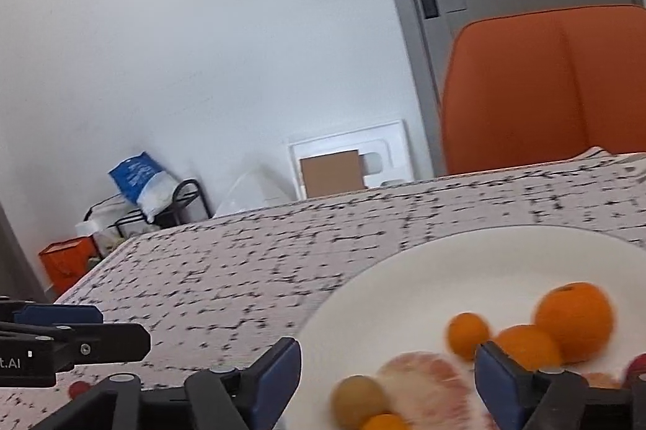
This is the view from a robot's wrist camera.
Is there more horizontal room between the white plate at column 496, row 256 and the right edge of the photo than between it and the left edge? no
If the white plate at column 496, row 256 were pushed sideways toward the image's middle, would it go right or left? left
